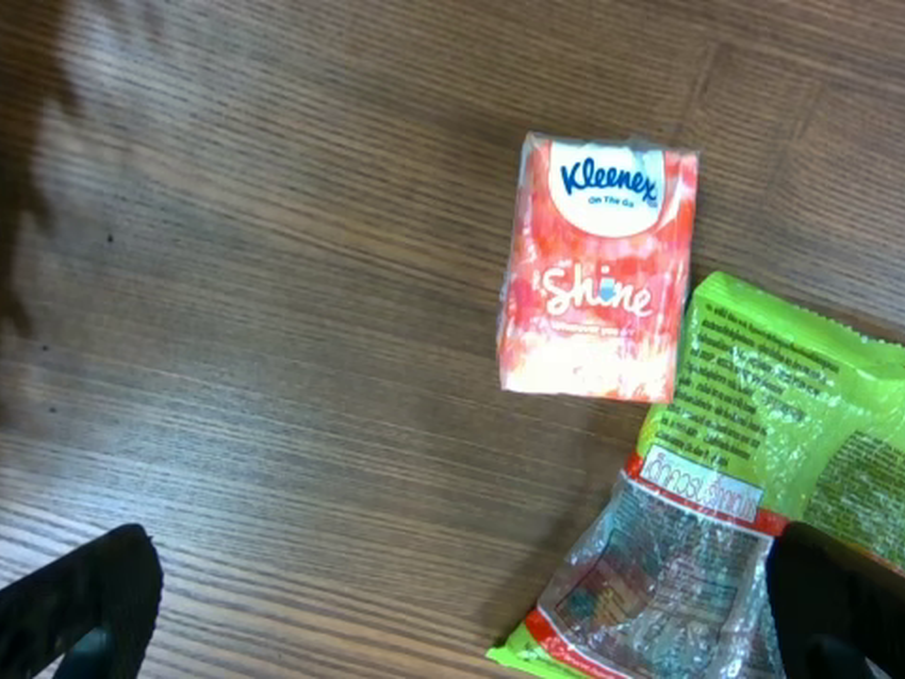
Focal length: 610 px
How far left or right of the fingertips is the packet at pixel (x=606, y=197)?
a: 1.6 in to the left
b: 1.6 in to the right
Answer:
b: 1.6 in to the right
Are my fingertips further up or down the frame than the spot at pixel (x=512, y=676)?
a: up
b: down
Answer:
a: up
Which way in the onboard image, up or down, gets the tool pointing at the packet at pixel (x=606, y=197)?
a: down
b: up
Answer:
b: up
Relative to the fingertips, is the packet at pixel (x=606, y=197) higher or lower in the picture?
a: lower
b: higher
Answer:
b: higher
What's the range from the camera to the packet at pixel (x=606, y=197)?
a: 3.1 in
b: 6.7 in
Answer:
b: 6.7 in
